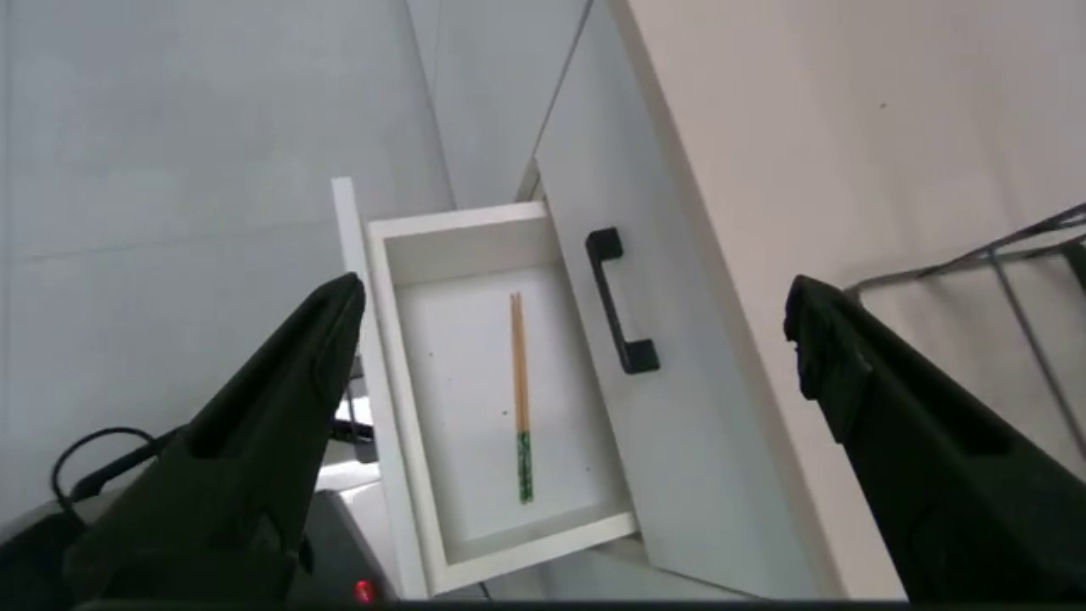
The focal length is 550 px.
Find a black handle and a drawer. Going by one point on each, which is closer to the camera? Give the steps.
Black handle: at (638, 357), depth ≈ 36.5 cm
Drawer: at (443, 265), depth ≈ 60.8 cm
Compare the depths: 36.5 < 60.8
Answer: black handle
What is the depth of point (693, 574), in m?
0.36
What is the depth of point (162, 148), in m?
1.01
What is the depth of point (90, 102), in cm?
101.9
